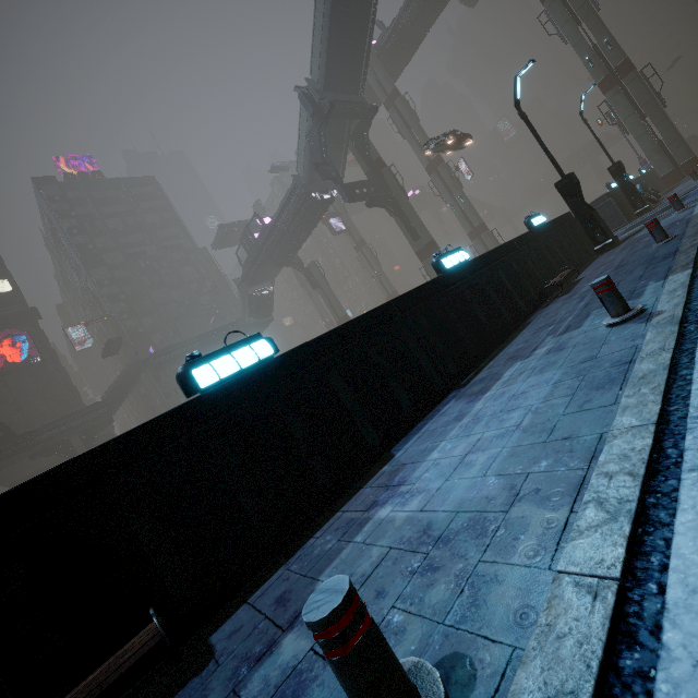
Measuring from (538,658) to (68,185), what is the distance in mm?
75900

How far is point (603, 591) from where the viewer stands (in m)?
1.44

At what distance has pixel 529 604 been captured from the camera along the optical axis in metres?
1.60

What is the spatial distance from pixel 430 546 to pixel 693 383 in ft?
7.22

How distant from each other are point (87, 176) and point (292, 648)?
258 feet

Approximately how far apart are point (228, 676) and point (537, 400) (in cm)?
354

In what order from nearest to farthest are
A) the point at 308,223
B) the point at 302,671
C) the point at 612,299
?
the point at 302,671, the point at 612,299, the point at 308,223

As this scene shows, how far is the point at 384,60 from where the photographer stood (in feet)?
132

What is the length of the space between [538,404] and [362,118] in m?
33.9

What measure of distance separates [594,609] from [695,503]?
0.74 metres

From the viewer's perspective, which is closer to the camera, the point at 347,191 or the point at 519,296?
the point at 519,296

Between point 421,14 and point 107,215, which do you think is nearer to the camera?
point 421,14

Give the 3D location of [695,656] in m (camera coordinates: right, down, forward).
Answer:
(1.12, 0.99, 1.13)

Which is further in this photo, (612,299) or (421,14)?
(421,14)

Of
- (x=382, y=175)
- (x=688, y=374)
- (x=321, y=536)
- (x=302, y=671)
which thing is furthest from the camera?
(x=382, y=175)

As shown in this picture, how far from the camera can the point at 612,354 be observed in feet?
12.1

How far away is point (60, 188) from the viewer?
5350cm

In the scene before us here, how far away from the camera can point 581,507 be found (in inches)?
76.0

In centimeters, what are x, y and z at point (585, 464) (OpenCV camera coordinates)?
(155, 76, 230)

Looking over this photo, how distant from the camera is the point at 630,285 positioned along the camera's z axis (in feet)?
19.6

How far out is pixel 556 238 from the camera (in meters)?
11.7

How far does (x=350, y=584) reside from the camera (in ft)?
4.75

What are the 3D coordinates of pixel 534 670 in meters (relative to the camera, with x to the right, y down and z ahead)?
(0.70, 1.21, 1.32)
